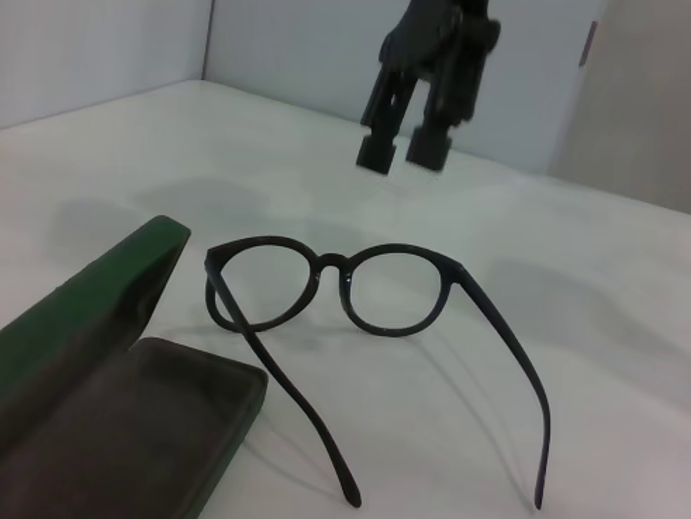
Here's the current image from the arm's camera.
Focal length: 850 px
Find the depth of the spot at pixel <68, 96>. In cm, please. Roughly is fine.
From the lens, the spot at pixel <68, 96> is about 70cm away.
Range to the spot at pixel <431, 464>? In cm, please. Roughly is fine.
Along the camera's viewing axis, the spot at pixel <431, 464> is 38cm out.
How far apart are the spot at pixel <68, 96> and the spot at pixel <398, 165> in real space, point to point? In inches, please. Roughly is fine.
The spot at pixel <68, 96> and the spot at pixel <398, 165> sit about 12in from each other.
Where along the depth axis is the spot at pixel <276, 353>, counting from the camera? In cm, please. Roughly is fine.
Along the camera's viewing axis, the spot at pixel <276, 353> is 44cm out.
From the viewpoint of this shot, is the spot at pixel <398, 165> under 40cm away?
No
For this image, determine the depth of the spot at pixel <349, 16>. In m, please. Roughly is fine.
The estimated depth of the spot at pixel <349, 16> from the camera is 0.86m.
